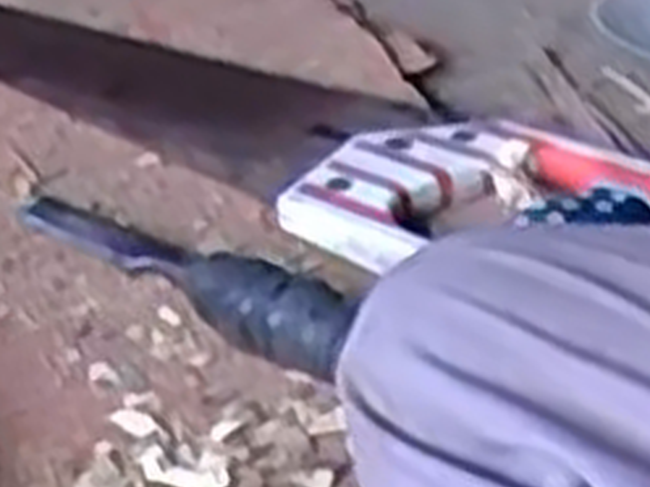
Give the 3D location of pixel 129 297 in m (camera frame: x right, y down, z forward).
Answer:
(-0.082, 0.023, 0.722)

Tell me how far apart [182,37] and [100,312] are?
0.202 m

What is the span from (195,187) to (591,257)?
1.069 ft

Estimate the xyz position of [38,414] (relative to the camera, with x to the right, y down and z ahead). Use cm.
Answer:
(-11.4, 6.8, 67.6)

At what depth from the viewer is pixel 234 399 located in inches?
26.91

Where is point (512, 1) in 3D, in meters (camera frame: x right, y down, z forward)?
(0.096, -0.125, 0.898)

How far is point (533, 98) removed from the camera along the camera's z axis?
2.745ft

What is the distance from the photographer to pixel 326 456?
0.661m

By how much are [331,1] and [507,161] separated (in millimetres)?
171

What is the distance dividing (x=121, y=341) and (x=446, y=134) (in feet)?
0.591

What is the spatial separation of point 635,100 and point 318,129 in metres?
0.156

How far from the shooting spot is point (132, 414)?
0.677 meters

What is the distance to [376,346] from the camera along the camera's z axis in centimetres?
46.9

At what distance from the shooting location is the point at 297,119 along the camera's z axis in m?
0.792

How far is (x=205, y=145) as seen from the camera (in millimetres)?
786

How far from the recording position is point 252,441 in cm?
66.7

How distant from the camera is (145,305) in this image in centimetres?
71.9

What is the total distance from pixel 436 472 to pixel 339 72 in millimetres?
410
